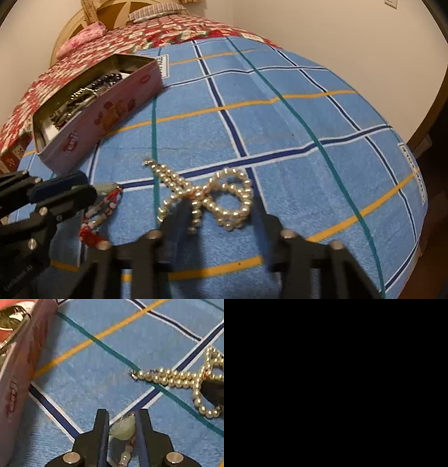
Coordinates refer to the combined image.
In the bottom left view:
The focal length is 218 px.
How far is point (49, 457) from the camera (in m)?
0.13
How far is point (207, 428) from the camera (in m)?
0.15
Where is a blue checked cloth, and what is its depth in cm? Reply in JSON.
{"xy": [153, 300], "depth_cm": 26.2}
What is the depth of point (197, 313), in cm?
25.3
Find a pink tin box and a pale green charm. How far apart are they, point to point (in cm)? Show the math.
Pink tin box: at (5, 399), depth ≈ 11.8 cm
Pale green charm: at (123, 428), depth ≈ 13.0 cm
Gap across the image ≈ 7.4 cm
Depth gap = 13.0 - 11.8 = 1.2 cm
Distance = sqrt(gap across the image^2 + depth gap^2) = sqrt(7.4^2 + 1.2^2) = 7.5 cm
